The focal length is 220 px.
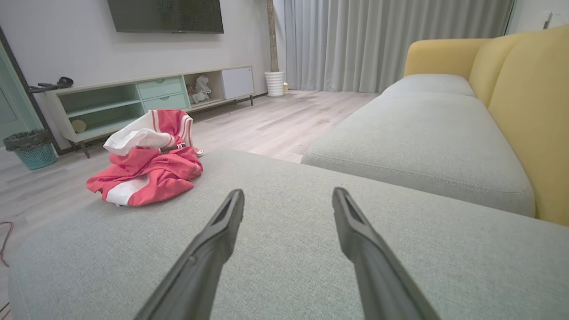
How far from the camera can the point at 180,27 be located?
2.238 metres

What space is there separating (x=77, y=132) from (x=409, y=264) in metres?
2.267

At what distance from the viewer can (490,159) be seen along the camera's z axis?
513 millimetres

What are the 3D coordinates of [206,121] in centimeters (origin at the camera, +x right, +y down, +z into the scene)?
(-86.2, -61.6, 239.2)

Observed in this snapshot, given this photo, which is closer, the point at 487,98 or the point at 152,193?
the point at 152,193

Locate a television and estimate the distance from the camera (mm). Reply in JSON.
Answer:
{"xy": [165, 15], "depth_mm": 2092}

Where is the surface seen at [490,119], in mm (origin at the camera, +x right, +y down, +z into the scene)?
(794, -225, 817)

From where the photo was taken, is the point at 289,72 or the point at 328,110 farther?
the point at 289,72

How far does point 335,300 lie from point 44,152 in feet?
7.588

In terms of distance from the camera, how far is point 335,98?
3175 millimetres

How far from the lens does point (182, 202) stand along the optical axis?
379 mm

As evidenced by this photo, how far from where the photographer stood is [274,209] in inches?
13.30

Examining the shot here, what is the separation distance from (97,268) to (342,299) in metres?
0.307

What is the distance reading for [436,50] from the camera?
7.060ft

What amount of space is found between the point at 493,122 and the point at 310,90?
3.435 m

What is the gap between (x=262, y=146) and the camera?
5.382ft

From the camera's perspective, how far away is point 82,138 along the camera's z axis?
61.34 inches

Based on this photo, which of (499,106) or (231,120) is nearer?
(499,106)
